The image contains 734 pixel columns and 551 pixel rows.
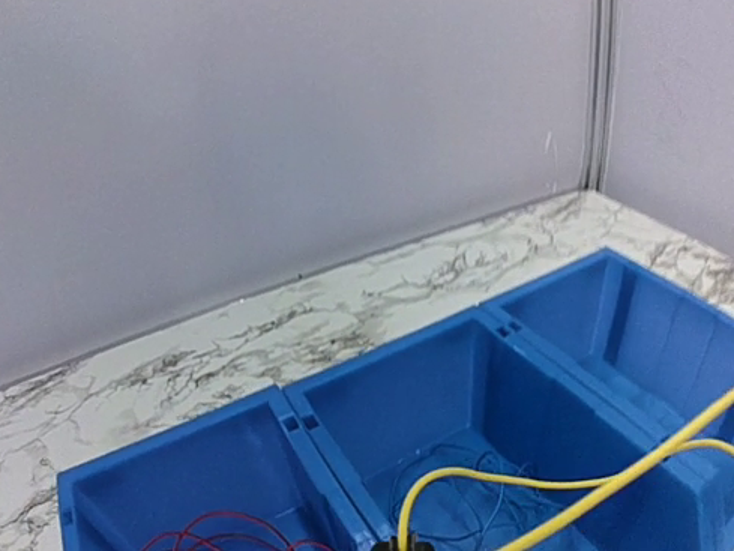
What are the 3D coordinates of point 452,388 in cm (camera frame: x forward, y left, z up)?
(36.9, -6.4, -8.4)

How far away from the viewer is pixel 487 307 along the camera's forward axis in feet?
1.16

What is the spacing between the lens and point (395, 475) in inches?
14.33

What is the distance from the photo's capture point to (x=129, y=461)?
260mm

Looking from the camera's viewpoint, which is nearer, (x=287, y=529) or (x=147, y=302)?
(x=287, y=529)

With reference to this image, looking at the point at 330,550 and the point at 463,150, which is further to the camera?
the point at 463,150

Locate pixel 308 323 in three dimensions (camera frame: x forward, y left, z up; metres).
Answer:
(0.553, 0.064, -0.052)

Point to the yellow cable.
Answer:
(629, 478)

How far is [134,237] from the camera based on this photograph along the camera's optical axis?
0.54 m

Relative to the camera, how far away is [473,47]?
2.066 feet

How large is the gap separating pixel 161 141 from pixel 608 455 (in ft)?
1.67

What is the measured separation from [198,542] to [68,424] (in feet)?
0.78

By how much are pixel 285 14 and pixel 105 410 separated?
460 millimetres

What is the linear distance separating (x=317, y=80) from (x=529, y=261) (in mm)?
342

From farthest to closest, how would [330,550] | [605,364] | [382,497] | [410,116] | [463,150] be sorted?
[463,150]
[410,116]
[605,364]
[382,497]
[330,550]

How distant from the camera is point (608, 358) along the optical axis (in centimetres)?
43.7

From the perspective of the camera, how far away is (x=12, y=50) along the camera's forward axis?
39.2cm

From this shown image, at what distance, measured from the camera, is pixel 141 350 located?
0.54 meters
